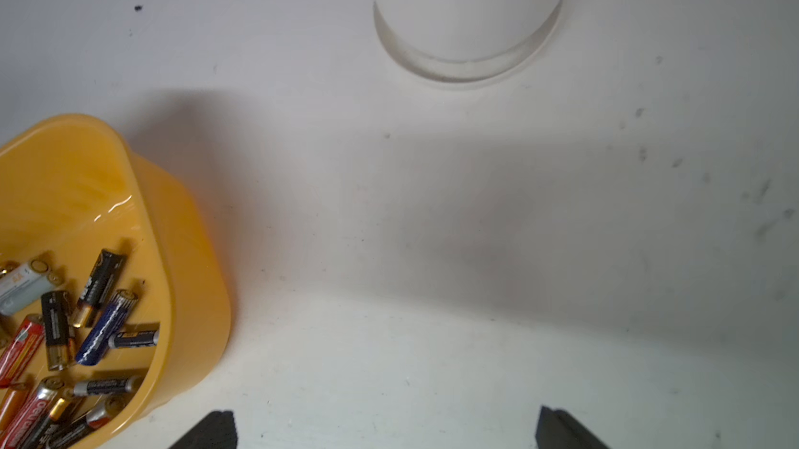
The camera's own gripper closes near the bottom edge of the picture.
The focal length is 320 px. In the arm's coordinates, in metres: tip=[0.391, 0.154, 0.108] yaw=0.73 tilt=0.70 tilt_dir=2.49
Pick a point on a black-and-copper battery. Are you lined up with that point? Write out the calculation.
Black-and-copper battery: at (107, 270)
Going straight down, the gripper lands at: (408, 377)
Offset right in the picture ≈ -0.204 m
Offset up in the picture ≈ 0.058 m
Picture right, in the arm's axes = (cos(yaw), sin(yaw)) = (cos(0.73), sin(0.73)) = (0.745, 0.667)
Picture up, in the arm's axes = (-sin(yaw), cos(yaw)) = (-0.667, 0.745)
Move = offset right · picture right + offset up · picture up = -0.204 · (0.745, 0.667) + 0.058 · (-0.667, 0.745) = (-0.191, -0.093) m
Target = tip + move = (0.391, 0.154) + (-0.191, -0.093) = (0.200, 0.061) m
Length of the move = √((-0.191)² + (-0.093)²) = 0.212 m
Lined up (within 0.02 m)? 0.212 ≥ 0.02, so no
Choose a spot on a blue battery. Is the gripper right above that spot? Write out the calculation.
Blue battery: at (94, 348)
Going straight down, the gripper lands at: (408, 377)
Offset right in the picture ≈ -0.205 m
Offset up in the picture ≈ 0.011 m
Picture right, in the arm's axes = (cos(yaw), sin(yaw)) = (cos(0.73), sin(0.73)) = (0.745, 0.667)
Picture up, in the arm's axes = (-sin(yaw), cos(yaw)) = (-0.667, 0.745)
Move = offset right · picture right + offset up · picture up = -0.205 · (0.745, 0.667) + 0.011 · (-0.667, 0.745) = (-0.160, -0.129) m
Target = tip + move = (0.391, 0.154) + (-0.160, -0.129) = (0.231, 0.025) m
Length of the move = √((-0.160)² + (-0.129)²) = 0.206 m
Lined up (within 0.02 m)? 0.206 ≥ 0.02, so no
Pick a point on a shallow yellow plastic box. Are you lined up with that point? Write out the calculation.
Shallow yellow plastic box: at (62, 196)
Going straight down, the gripper lands at: (408, 377)
Offset right in the picture ≈ -0.232 m
Offset up in the picture ≈ 0.104 m
Picture right, in the arm's axes = (cos(yaw), sin(yaw)) = (cos(0.73), sin(0.73)) = (0.745, 0.667)
Picture up, in the arm's axes = (-sin(yaw), cos(yaw)) = (-0.667, 0.745)
Move = offset right · picture right + offset up · picture up = -0.232 · (0.745, 0.667) + 0.104 · (-0.667, 0.745) = (-0.242, -0.077) m
Target = tip + move = (0.391, 0.154) + (-0.242, -0.077) = (0.149, 0.077) m
Length of the move = √((-0.242)² + (-0.077)²) = 0.254 m
Lined up (within 0.02 m)? 0.254 ≥ 0.02, so no
